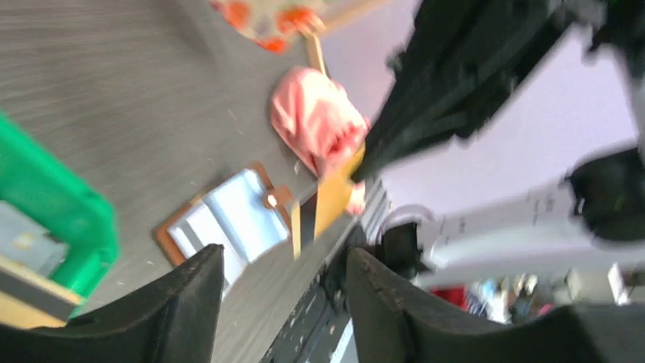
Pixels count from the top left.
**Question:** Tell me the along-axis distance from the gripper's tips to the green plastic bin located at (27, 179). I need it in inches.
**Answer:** Around 3 inches.

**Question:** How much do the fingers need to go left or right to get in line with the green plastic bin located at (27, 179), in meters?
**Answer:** 0.16 meters to the left.

